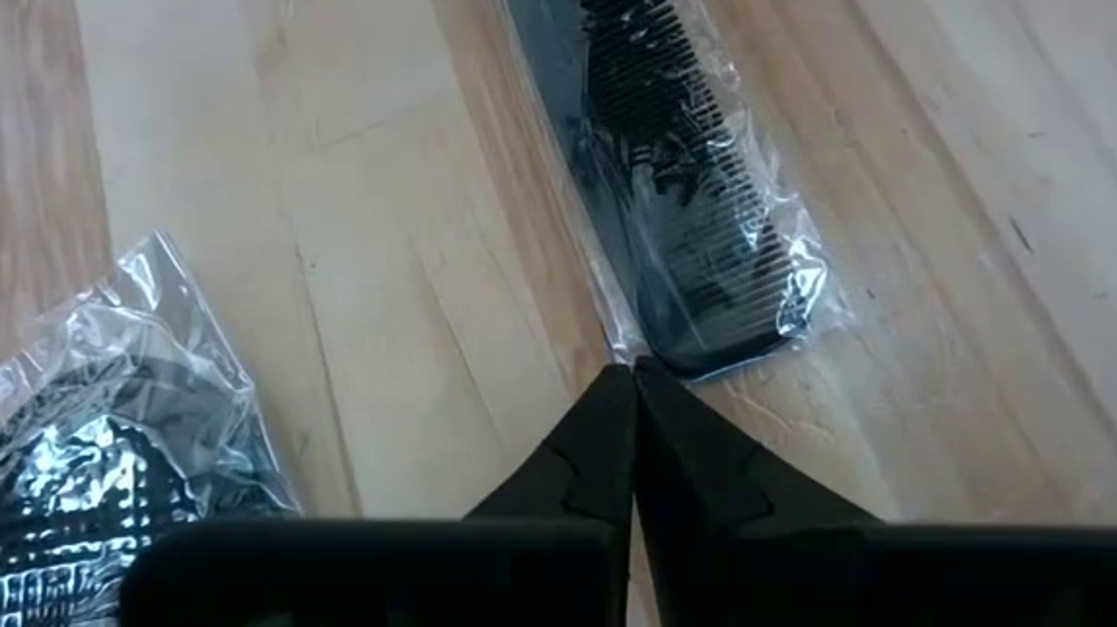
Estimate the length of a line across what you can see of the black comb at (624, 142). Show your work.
True span ≈ 2.3 cm
Opposite edges: (570, 170), (715, 97)
Apparent span = sqrt((715 - 570)^2 + (170 - 97)^2) = 162 px
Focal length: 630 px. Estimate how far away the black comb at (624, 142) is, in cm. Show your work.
Depth = focal length * true span / apparent span = 630 * 2.3 / 162 = 8.9 cm
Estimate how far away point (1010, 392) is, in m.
0.075
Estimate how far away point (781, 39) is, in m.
0.089
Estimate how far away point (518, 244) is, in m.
0.092
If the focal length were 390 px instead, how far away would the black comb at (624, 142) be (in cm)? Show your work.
Depth = focal length * true span / apparent span = 390 * 2.3 / 162 = 5.5 cm
